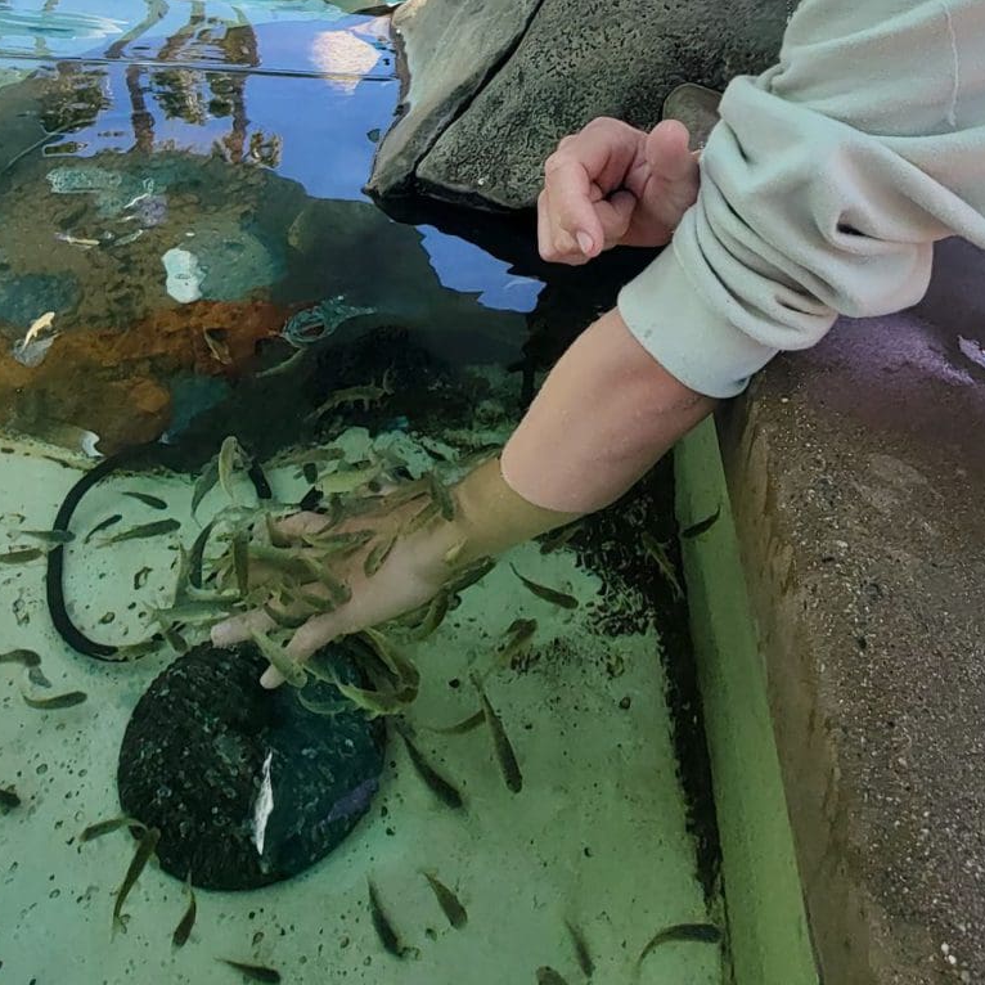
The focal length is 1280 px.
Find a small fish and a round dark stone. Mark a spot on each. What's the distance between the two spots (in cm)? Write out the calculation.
Small fish: at (499, 741), depth ≈ 92.9 cm
Round dark stone: at (229, 770), depth ≈ 91.9 cm
Gap across the image ≈ 19.4 cm
Depth gap = 92.9 − 91.9 = 1.0 cm
Distance = √(gap across the image² + depth gap²) = √(19.4² + 1.0²) = 19.4 cm
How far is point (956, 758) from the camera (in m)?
0.66
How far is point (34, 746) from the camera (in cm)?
94.9
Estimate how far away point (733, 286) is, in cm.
73.2
